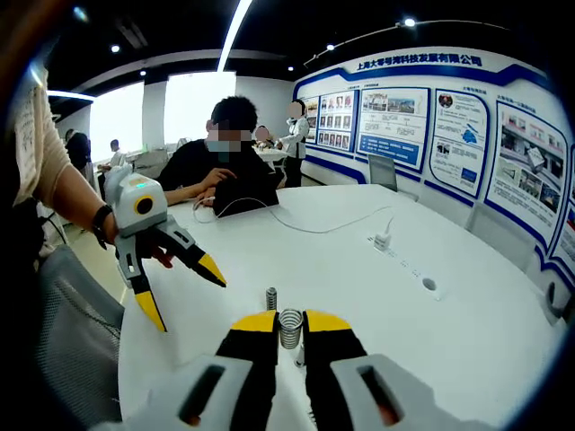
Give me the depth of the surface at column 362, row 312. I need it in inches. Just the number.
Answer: 10.7
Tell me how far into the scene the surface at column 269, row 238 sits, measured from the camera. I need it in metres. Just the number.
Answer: 0.469
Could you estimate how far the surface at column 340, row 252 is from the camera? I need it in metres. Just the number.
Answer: 0.429
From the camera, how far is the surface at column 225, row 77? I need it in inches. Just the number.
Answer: 124.7
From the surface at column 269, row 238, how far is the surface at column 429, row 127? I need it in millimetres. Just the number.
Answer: 2169
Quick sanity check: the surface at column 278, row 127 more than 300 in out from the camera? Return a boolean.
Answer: false
